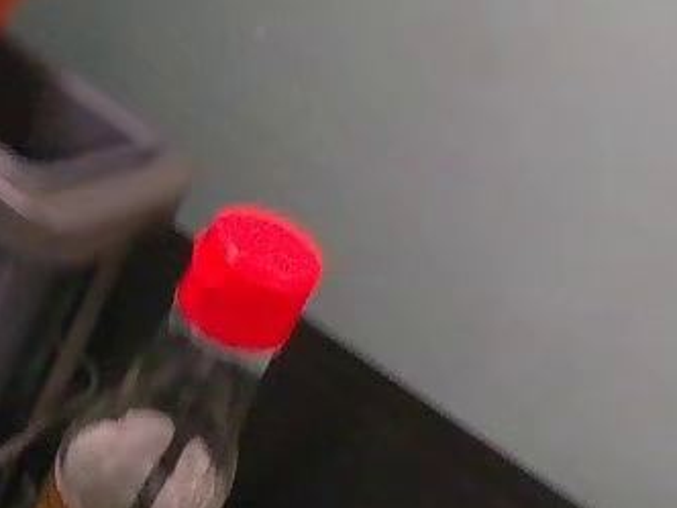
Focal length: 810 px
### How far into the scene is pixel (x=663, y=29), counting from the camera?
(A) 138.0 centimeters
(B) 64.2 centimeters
(B) 64.2 centimeters

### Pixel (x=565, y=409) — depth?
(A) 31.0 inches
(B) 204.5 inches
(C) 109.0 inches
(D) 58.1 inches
(A) 31.0 inches

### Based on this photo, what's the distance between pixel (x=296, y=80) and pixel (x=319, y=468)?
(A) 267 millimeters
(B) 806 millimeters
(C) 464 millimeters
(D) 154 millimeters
(C) 464 millimeters

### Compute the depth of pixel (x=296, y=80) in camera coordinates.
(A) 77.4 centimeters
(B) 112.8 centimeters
(A) 77.4 centimeters

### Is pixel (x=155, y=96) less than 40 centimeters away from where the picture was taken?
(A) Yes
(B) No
(B) No

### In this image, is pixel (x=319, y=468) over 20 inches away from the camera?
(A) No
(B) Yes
(A) No

